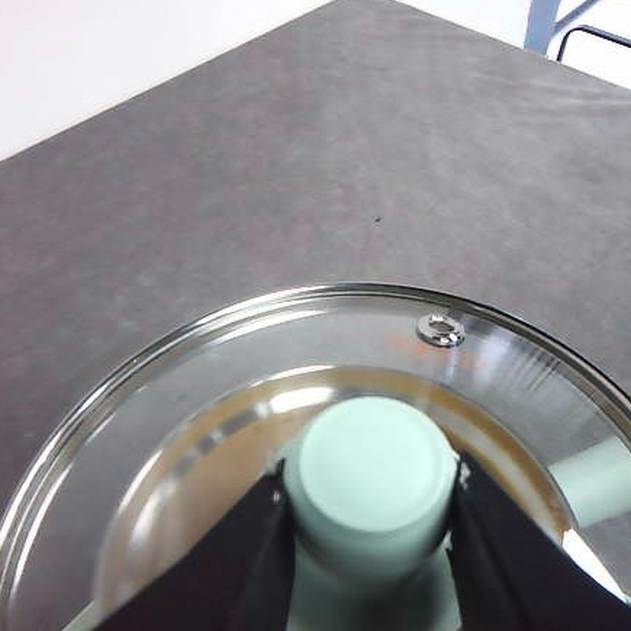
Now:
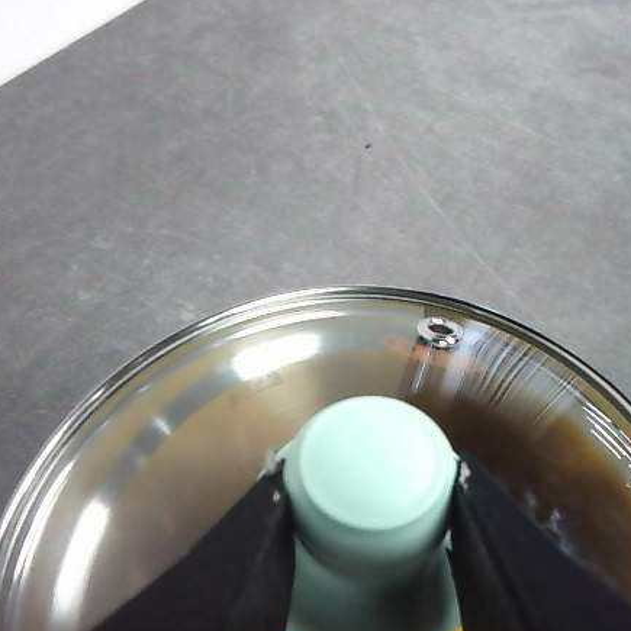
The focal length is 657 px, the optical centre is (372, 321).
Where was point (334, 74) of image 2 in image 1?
[356, 153]
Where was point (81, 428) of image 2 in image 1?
moved
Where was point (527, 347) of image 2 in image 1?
moved
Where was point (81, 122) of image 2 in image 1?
[135, 171]
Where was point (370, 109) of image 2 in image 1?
[383, 187]
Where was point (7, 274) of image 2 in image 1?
[62, 298]
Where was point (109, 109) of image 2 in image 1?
[159, 162]
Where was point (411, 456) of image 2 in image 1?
moved
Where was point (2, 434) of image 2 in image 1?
[48, 433]
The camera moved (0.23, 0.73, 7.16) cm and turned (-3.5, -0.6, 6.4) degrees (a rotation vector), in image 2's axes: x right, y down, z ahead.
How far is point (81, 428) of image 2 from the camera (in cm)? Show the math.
In image 1: it moved, so can't triangulate
Depth ≈ 15.6 cm
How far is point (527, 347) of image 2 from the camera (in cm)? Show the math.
In image 1: it moved, so can't triangulate
Depth ≈ 17.7 cm
